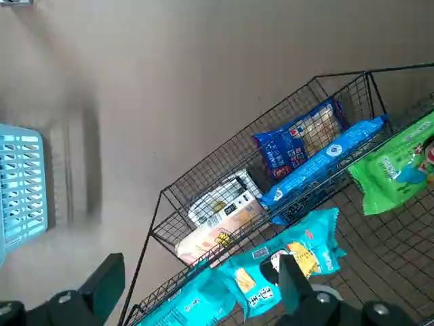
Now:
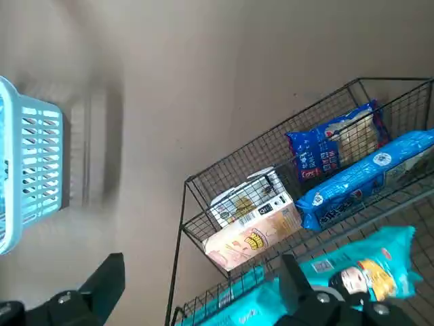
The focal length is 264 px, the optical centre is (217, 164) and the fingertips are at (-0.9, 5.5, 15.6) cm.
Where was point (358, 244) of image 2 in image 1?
[290, 229]
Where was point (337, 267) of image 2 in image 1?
[271, 252]
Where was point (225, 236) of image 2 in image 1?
[195, 238]
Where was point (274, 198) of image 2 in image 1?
[239, 197]
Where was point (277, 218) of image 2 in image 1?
[243, 216]
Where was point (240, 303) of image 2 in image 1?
[184, 293]
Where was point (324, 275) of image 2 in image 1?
[259, 260]
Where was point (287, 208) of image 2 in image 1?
[251, 205]
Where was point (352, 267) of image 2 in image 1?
[281, 250]
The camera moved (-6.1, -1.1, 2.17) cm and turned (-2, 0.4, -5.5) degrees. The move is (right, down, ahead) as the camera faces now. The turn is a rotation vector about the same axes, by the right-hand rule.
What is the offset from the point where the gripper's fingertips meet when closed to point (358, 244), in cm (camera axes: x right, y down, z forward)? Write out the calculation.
Same point in image 1: (290, 229)
Lens distortion: small
With the camera's turn undone = (290, 229) rotated by (2, -0.4, 5.5) degrees = (281, 226)
Disparity in x = 281 − 358 = -77 px
Pixels from centre = 281 − 217 = 64 px
Depth = (focal length × move right − pixels from centre × move ahead) / disparity = (264 × (-6.1) − 64 × 2.17) / (-77) = (-1610.4 − 138.88) / (-77) = -1749.28 / (-77) = 22.7 cm
Right of the camera = (x − centre x) × depth / focal length = (358 − 217) × 22.7 / 264 = 12.1 cm
Down from the camera = (y − centre y) × depth / focal length = (244 − 164) × 22.7 / 264 = 6.9 cm
From the fingertips = (right, down, depth) − fingertips = (12.1, 6.9, 22.7) − (-0.9, 5.5, 15.6) = (13.0, 1.4, 7.1) cm
Is that point where the fingertips would close? no
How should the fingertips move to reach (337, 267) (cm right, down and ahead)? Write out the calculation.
Same point in image 1: (271, 252)
Lens distortion: small
With the camera's turn undone = (271, 252) rotated by (2, -0.4, 5.5) degrees = (260, 246)
Disparity in x = 260 − 337 = -77 px
Pixels from centre = 260 − 217 = 43 px
Depth = (focal length × move right − pixels from centre × move ahead) / disparity = (264 × (-6.1) − 43 × 2.17) / (-77) = (-1610.4 − 93.31) / (-77) = -1703.71 / (-77) = 22.1 cm
Right of the camera ≈ 10.1 cm
Down from the camera ≈ 8.8 cm
From the fingertips = (right, down, depth) − fingertips = (10.1, 8.8, 22.1) − (-0.9, 5.5, 15.6) = (11.0, 3.3, 6.5) cm
Is that point where the fingertips would close? no
